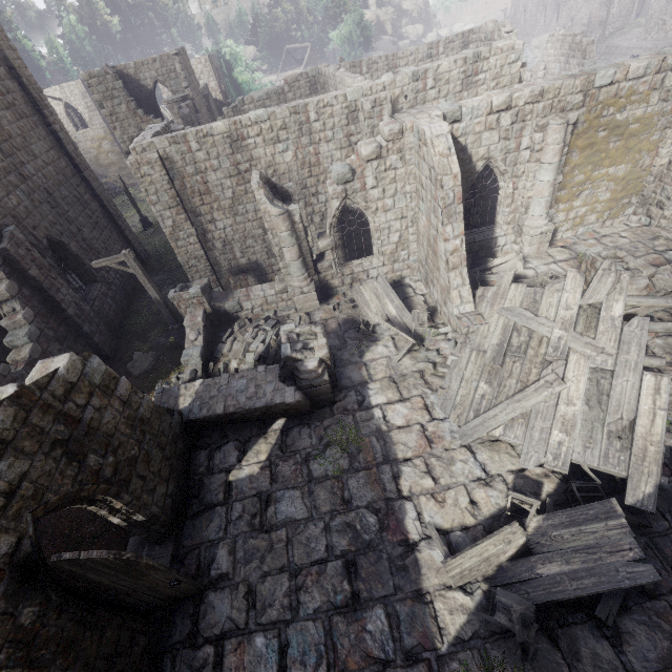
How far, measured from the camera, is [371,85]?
1348 centimetres

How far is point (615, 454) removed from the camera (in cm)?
746

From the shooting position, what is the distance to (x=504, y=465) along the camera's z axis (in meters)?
8.52

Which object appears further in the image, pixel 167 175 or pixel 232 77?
pixel 232 77

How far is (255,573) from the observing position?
7.84m

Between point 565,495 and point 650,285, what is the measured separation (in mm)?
8038

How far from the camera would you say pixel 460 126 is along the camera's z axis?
1136 centimetres

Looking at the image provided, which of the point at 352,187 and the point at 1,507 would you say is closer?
the point at 1,507

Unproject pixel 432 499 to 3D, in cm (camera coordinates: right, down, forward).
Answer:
(236, 401, 826)

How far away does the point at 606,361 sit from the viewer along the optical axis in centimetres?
850

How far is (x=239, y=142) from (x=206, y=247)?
5070 mm

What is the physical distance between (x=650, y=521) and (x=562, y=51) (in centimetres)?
3462

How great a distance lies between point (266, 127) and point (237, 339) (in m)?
8.77

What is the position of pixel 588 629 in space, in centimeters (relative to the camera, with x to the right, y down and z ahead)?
(465, 540, 619)

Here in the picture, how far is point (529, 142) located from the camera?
12.0 m

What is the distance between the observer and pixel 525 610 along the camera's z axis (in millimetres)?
6023

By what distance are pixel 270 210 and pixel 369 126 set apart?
6198 mm

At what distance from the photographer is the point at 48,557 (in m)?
9.55

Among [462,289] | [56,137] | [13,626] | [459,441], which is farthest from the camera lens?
[56,137]

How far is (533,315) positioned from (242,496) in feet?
32.5

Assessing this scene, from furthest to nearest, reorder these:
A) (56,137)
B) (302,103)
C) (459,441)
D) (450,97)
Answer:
(56,137) → (450,97) → (302,103) → (459,441)

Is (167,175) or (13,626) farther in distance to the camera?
(167,175)

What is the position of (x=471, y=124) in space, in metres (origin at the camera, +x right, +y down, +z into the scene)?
(4.60, -7.16, 11.37)
